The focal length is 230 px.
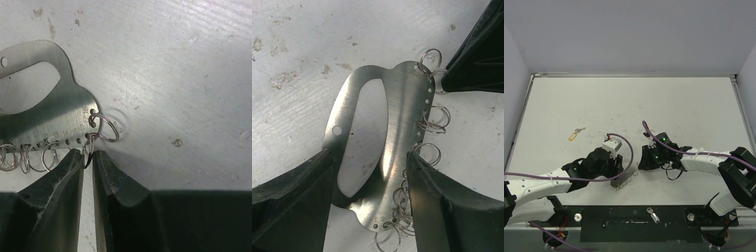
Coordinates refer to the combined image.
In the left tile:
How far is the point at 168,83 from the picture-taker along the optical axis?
12.8 centimetres

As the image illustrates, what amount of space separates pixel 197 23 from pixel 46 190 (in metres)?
0.103

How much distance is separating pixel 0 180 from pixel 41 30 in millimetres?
152

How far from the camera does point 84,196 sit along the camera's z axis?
6.76 inches

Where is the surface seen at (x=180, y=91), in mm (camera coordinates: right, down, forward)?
(28, -18, 127)

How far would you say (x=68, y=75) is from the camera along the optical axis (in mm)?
150

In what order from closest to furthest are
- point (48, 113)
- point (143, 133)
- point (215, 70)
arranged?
point (215, 70)
point (143, 133)
point (48, 113)

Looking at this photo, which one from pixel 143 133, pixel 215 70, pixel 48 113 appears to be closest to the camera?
pixel 215 70

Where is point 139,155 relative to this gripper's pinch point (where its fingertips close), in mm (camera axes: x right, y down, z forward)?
(34, 0, -2)

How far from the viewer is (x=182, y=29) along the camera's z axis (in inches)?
4.67

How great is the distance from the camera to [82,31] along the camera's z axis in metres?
0.139

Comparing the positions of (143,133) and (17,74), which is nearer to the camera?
(143,133)

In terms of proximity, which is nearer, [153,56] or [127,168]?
[153,56]

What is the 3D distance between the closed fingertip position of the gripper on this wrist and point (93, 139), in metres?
0.012

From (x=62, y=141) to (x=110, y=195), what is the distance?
4.06 inches

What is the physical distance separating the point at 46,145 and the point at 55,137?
13 mm

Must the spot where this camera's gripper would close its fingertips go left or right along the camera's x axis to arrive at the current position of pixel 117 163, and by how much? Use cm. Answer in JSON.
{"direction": "right", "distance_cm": 2.0}

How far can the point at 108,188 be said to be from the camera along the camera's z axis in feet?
0.271

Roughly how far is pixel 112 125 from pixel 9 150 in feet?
0.363

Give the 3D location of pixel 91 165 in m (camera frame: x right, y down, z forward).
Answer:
(-0.025, 0.028, 0.164)

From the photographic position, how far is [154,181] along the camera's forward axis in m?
0.146

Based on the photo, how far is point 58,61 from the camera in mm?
151

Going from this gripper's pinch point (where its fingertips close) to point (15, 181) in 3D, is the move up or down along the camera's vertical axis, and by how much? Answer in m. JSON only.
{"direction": "down", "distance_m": 0.035}

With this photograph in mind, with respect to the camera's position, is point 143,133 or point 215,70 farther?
point 143,133

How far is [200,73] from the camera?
0.121 m

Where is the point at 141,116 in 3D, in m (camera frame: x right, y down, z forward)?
(0.009, -0.005, 0.139)

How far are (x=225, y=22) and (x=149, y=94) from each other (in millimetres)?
49
